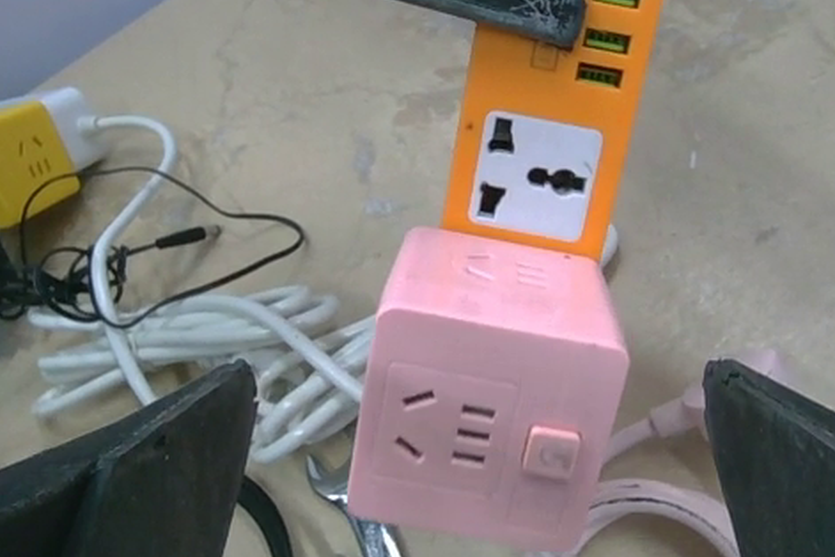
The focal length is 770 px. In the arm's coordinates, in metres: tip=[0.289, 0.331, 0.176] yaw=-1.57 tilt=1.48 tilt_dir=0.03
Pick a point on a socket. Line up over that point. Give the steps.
Socket: at (539, 155)
Going straight down, the gripper lands at: (527, 442)
Error right in the image ≈ 0.009 m
Error up in the image ≈ 0.081 m
Image right, in the arm's axes = (cos(yaw), sin(yaw)) = (cos(-1.57), sin(-1.57)) = (0.001, -1.000)
Image up, in the arm's axes = (-sin(yaw), cos(yaw)) = (1.000, 0.001)
Move = error right × image right + error up × image up = 0.009 × (0.001, -1.000) + 0.081 × (1.000, 0.001) = (0.081, -0.009) m
New position = tip + move = (0.289, 0.331) + (0.081, -0.009) = (0.370, 0.322) m
Distance to move = √(0.081² + (-0.009)²) = 0.081 m
Already lined up (within 0.02 m)? 0.081 ≥ 0.02, so no
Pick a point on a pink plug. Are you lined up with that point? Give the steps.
Pink plug: at (499, 350)
Going straight down, the gripper lands at: (527, 442)
Error right in the image ≈ -0.001 m
Error up in the image ≈ 0.015 m
Image right, in the arm's axes = (cos(yaw), sin(yaw)) = (cos(-1.57), sin(-1.57)) = (0.001, -1.000)
Image up, in the arm's axes = (-sin(yaw), cos(yaw)) = (1.000, 0.001)
Move = error right × image right + error up × image up = -0.001 × (0.001, -1.000) + 0.015 × (1.000, 0.001) = (0.015, 0.001) m
New position = tip + move = (0.289, 0.331) + (0.015, 0.001) = (0.304, 0.332) m
Distance to move = √(0.015² + 0.001²) = 0.015 m
Lined up (within 0.02 m)? 0.015 < 0.02, so yes
